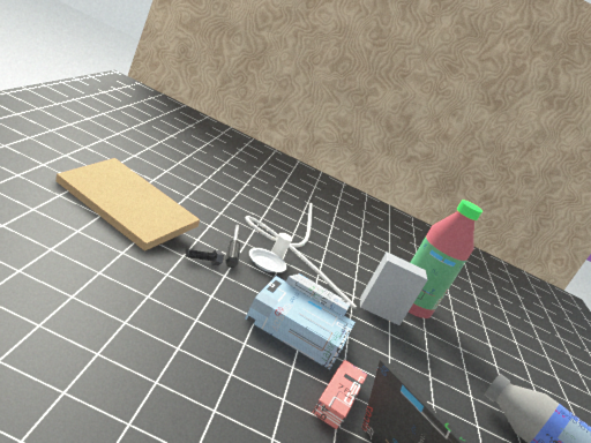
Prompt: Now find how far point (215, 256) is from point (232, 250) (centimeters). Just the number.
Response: 3.0

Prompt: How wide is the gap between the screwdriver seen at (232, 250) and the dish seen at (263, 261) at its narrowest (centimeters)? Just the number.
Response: 1.2

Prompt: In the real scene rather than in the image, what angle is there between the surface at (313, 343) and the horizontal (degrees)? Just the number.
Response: 90

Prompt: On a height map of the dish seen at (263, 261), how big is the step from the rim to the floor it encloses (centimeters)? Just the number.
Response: 0.6

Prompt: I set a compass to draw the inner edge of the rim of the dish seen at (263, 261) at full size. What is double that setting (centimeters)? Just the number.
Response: 4.5

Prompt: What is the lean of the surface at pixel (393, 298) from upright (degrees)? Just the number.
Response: 0

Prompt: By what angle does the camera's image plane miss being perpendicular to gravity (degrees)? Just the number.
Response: 69

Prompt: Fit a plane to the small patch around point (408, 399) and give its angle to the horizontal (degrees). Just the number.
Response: 66

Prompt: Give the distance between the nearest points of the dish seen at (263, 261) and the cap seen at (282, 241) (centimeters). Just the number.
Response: 0.5

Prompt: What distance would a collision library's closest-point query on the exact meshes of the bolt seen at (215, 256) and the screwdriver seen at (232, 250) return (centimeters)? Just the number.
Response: 0.7

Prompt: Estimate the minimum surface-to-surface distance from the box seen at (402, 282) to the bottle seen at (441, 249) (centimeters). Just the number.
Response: 2.8

